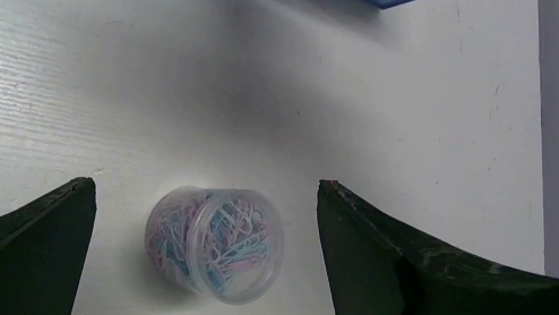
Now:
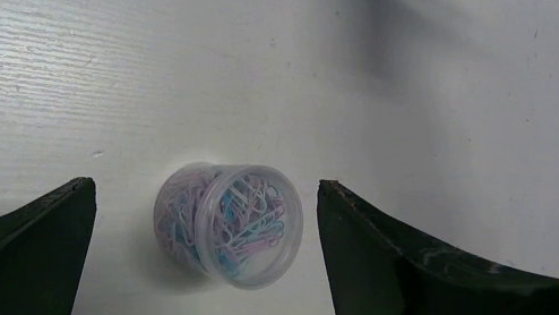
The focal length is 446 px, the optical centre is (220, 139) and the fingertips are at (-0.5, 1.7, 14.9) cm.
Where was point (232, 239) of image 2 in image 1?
[219, 257]
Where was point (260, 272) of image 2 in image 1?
[244, 290]
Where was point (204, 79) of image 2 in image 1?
[199, 110]
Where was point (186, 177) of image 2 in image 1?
[178, 198]
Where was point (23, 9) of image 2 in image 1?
[41, 35]
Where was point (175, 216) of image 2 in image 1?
[167, 234]
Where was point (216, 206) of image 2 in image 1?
[207, 225]
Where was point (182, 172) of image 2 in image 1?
[175, 194]
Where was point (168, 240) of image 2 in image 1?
[157, 257]
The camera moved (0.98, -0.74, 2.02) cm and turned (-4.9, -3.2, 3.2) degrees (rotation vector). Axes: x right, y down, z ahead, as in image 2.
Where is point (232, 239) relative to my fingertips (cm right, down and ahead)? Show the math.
Match in image 1: (219, 257)
Lens distortion: small
Corrected for the turn = (219, 257) rotated by (4.9, 3.2, -3.2) degrees = (249, 216)
Shift in y = 216 − 239 = -23 px
Pixels from centre = 216 − 139 = 77 px
Depth = (focal length × move down − pixels from centre × move ahead) ÷ shift = (446 × (-0.74) − 77 × 2.02) ÷ (-23) = (-330.04 − 155.54) ÷ (-23) = -485.58 ÷ (-23) = 21.1 cm
Right of the camera = (x − centre x) × depth ÷ focal length = (232 − 220) × 21.1 ÷ 446 = 0.6 cm
Down from the camera = (y − centre y) × depth ÷ focal length = (239 − 139) × 21.1 ÷ 446 = 4.7 cm
From the fingertips = (right, down, depth) − fingertips = (0.6, 4.7, 21.1) − (-0.5, 1.7, 14.9) = (1.1, 3.0, 6.2) cm
If I closed now, would that point be between the fingertips? no
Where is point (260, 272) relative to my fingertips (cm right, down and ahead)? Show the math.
Match in image 1: (244, 290)
Lens distortion: small
Corrected for the turn = (244, 290) rotated by (4.9, 3.2, -3.2) degrees = (275, 247)
Shift in y = 247 − 272 = -25 px
Pixels from centre = 247 − 139 = 108 px
Depth = (focal length × move down − pixels from centre × move ahead) ÷ shift = (446 × (-0.74) − 108 × 2.02) ÷ (-25) = (-330.04 − 218.16) ÷ (-25) = -548.2 ÷ (-25) = 21.9 cm
Right of the camera = (x − centre x) × depth ÷ focal length = (260 − 220) × 21.9 ÷ 446 = 2.0 cm
Down from the camera = (y − centre y) × depth ÷ focal length = (272 − 139) × 21.9 ÷ 446 = 6.5 cm
From the fingertips = (right, down, depth) − fingertips = (2.0, 6.5, 21.9) − (-0.5, 1.7, 14.9) = (2.5, 4.8, 7.0) cm
If I closed now, would that point be between the fingertips? no
